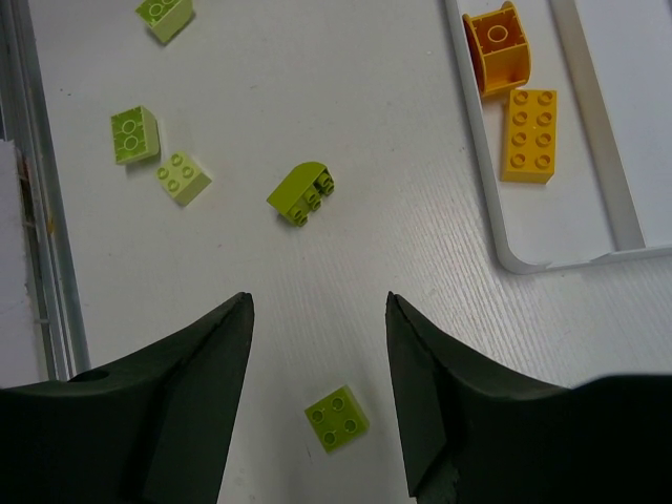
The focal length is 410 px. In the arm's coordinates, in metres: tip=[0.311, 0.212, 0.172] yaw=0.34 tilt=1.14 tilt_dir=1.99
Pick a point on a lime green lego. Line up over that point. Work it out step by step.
Lime green lego: at (337, 419)
Where the gripper would land: (362, 333)
Error right in the image ≈ -0.015 m
Error up in the image ≈ -0.058 m
Image right, in the arm's axes = (cos(yaw), sin(yaw)) = (cos(0.34), sin(0.34)) = (0.943, 0.333)
Image up, in the arm's axes = (-sin(yaw), cos(yaw)) = (-0.333, 0.943)
Move = error right × image right + error up × image up = -0.015 × (0.943, 0.333) + (-0.058) × (-0.333, 0.943) = (0.005, -0.060) m
Goal = tip + move = (0.311, 0.212) + (0.005, -0.060) = (0.316, 0.152) m
Distance to move = √(0.005² + (-0.060)²) = 0.060 m
Lined up to begin with (within 0.02 m)? 0.060 ≥ 0.02, so no
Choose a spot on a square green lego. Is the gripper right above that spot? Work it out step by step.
Square green lego: at (166, 16)
Where the gripper would land: (362, 333)
Error right in the image ≈ -0.174 m
Error up in the image ≈ 0.282 m
Image right, in the arm's axes = (cos(yaw), sin(yaw)) = (cos(0.34), sin(0.34)) = (0.943, 0.333)
Image up, in the arm's axes = (-sin(yaw), cos(yaw)) = (-0.333, 0.943)
Move = error right × image right + error up × image up = -0.174 × (0.943, 0.333) + 0.282 × (-0.333, 0.943) = (-0.258, 0.208) m
Goal = tip + move = (0.311, 0.212) + (-0.258, 0.208) = (0.053, 0.420) m
Distance to move = √((-0.258)² + 0.208²) = 0.331 m
Lined up (within 0.02 m)? 0.331 ≥ 0.02, so no
